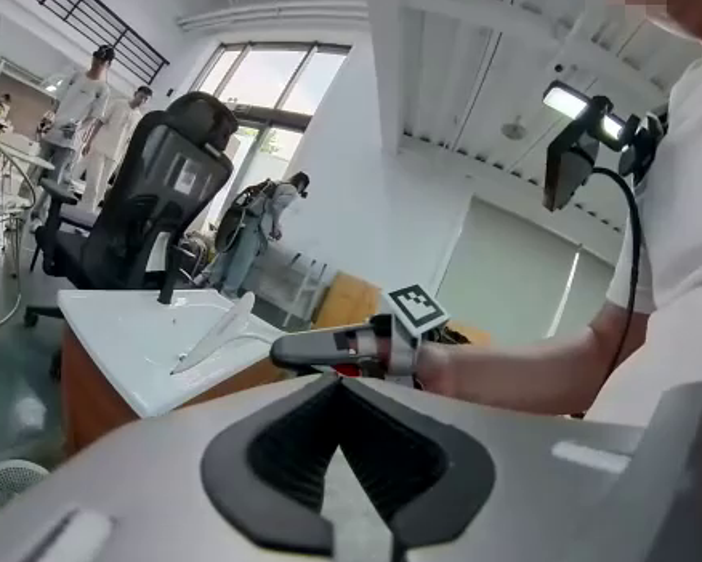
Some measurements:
**Question:** Could you check if the squeegee located at (207, 343) is closer to the camera than 0.17 m? Return JSON.
**Answer:** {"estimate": false}

**Question:** Could you check if pixel (342, 130) is closer to the camera than 1 m? Return JSON.
**Answer:** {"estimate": false}

**Question:** Could you check if pixel (425, 69) is closer to the camera than 1 m? Return JSON.
**Answer:** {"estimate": false}

**Question:** Could you check if pixel (366, 87) is closer to the camera than 7.2 m? Return JSON.
**Answer:** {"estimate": true}

**Question:** Could you check if pixel (329, 180) is closer to the camera than 7 m? Return JSON.
**Answer:** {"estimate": true}

**Question:** Could you check if pixel (396, 148) is closer to the camera than 6 m? Return JSON.
**Answer:** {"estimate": true}

**Question:** please estimate depth for pixel (375, 300)
Give it in meters. Return JSON.
**Answer:** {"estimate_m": 2.89}

**Question:** Can you estimate how far pixel (396, 148) is from the squeegee located at (207, 343) (meters)? Return JSON.
**Answer:** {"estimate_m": 3.23}

